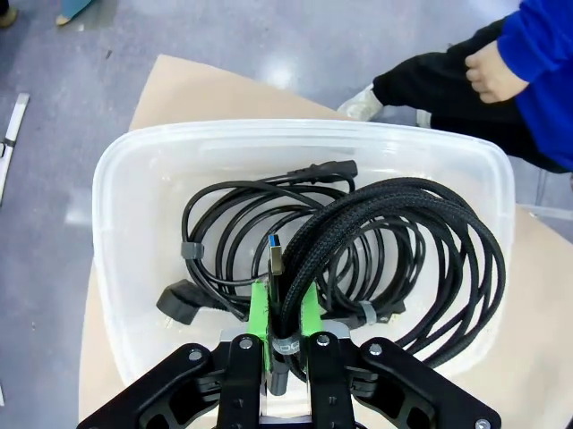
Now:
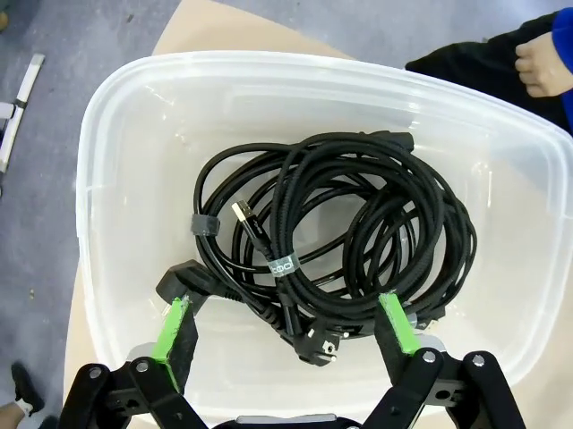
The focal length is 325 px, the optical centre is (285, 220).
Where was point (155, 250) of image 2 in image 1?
[153, 274]
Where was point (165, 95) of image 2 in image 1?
[152, 153]
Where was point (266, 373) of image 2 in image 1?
hidden
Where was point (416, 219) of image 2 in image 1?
[369, 231]
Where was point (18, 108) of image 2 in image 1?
[7, 147]
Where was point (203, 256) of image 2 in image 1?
[192, 276]
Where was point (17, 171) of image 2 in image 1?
[11, 208]
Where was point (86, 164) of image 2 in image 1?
[98, 212]
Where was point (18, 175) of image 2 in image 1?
[12, 212]
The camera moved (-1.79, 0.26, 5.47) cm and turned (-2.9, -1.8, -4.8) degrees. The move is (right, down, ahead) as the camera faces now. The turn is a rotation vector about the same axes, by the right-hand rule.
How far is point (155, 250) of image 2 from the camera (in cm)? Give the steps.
In image 1: (153, 274)
Lens distortion: too large to triangulate
Depth: about 24.5 cm
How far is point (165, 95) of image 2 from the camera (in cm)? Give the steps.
In image 1: (152, 153)
Lens distortion: too large to triangulate
Depth: about 16.2 cm
